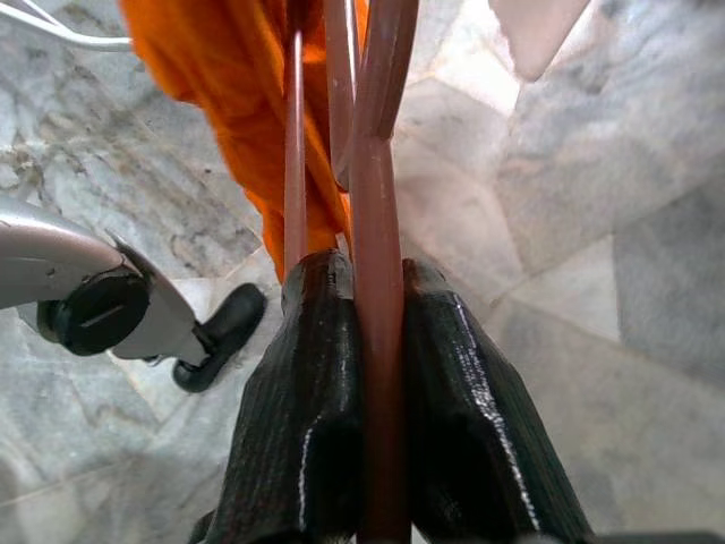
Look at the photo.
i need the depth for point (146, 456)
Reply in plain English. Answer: From the lens, point (146, 456) is about 68.8 centimetres away.
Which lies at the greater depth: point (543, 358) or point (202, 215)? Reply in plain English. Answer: For point (543, 358) versus point (202, 215), the deeper object is point (202, 215).
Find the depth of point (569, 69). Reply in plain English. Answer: The distance between the lens and point (569, 69) is 79.2 centimetres.
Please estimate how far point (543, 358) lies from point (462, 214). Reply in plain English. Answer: The segment joining point (543, 358) and point (462, 214) has a length of 25.2 centimetres.
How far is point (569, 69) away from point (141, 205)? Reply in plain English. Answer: From point (569, 69) to point (141, 205) it is 78.9 centimetres.
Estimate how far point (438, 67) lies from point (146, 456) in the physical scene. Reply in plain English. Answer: A straight line from point (146, 456) to point (438, 67) would be 80.6 centimetres long.
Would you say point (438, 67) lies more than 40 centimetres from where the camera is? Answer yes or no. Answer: Yes
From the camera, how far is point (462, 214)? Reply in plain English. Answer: In camera coordinates, point (462, 214) has a depth of 74.0 centimetres.
